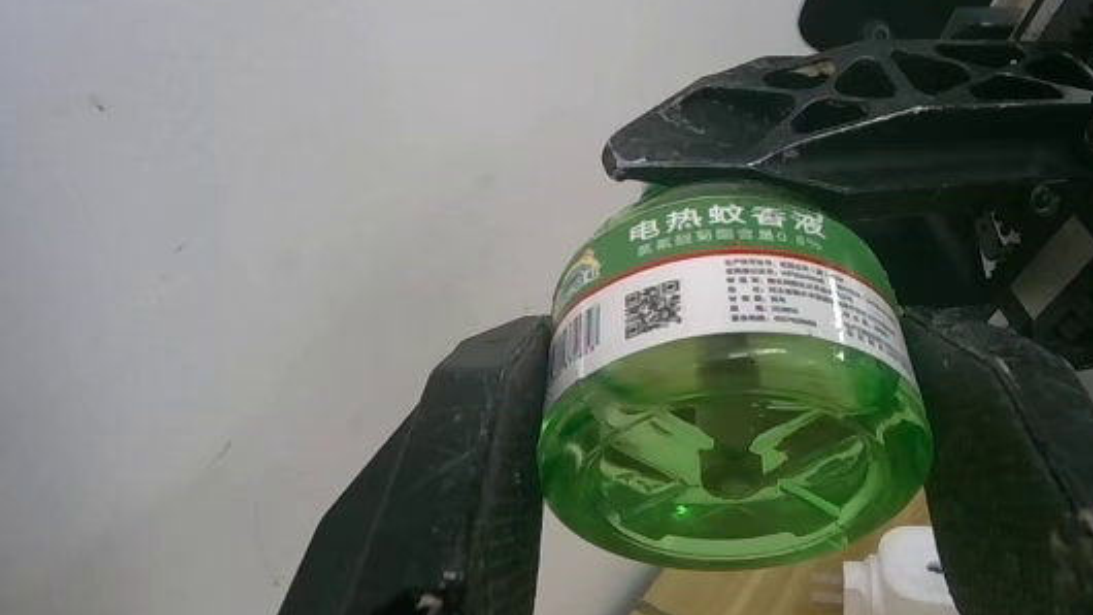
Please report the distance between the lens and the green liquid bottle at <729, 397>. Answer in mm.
about 76 mm
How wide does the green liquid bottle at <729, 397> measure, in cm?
about 3.7 cm
